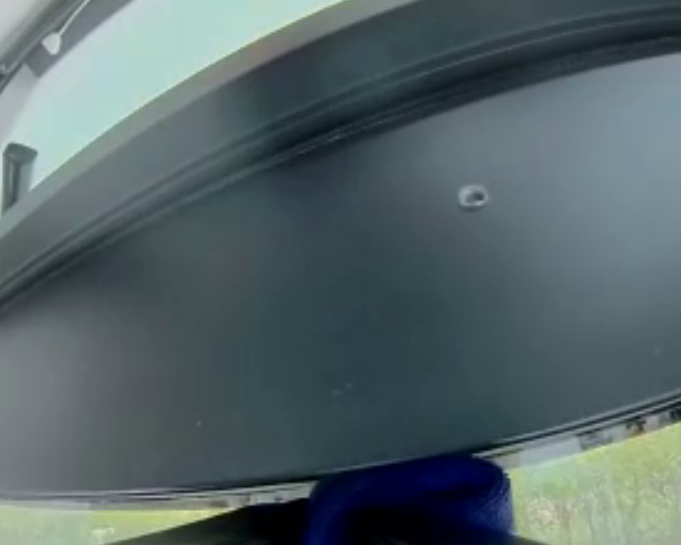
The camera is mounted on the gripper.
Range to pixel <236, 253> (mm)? 93 mm
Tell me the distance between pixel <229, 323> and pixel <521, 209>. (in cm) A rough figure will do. 7 cm
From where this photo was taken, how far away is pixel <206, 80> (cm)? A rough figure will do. 9 cm
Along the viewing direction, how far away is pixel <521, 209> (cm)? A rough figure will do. 7 cm
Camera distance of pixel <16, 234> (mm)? 105 mm
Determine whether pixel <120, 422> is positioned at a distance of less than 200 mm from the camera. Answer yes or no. yes
